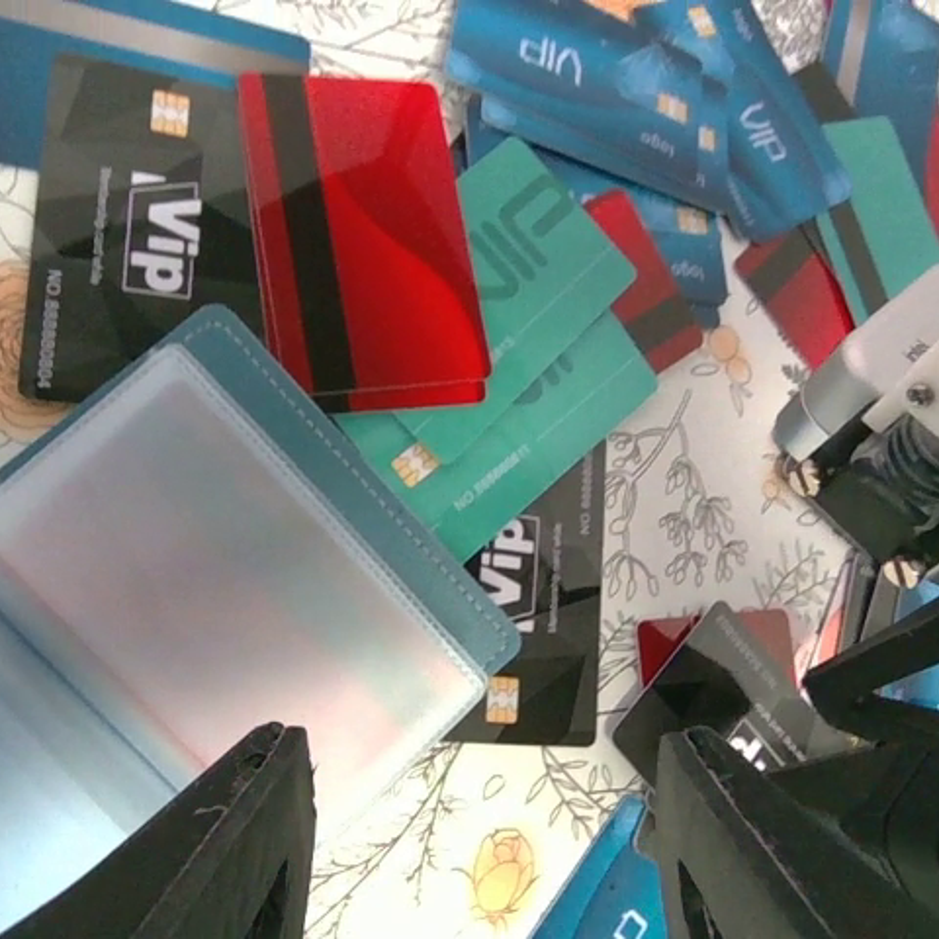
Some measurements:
### Moving the black VIP card at (143, 253) toward the red VIP card at (362, 245): is that a move to the left or to the right in this view?
right

### Is the red VIP card at (362, 245) less wide than 3 cm?
no

